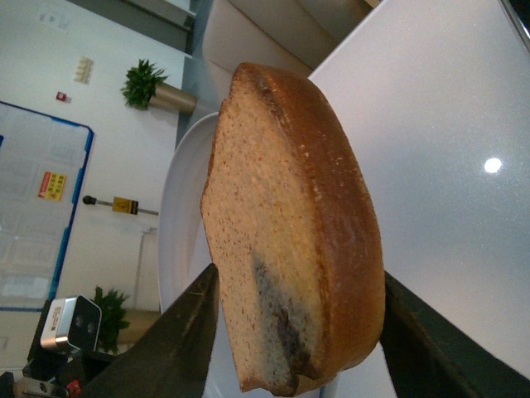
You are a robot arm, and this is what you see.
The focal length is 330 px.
In the tool frame, what's the up-or-down component of the offset to the bread at pixel (291, 228) from the tool axis? Measure in m.
0.024 metres up relative to the gripper axis.

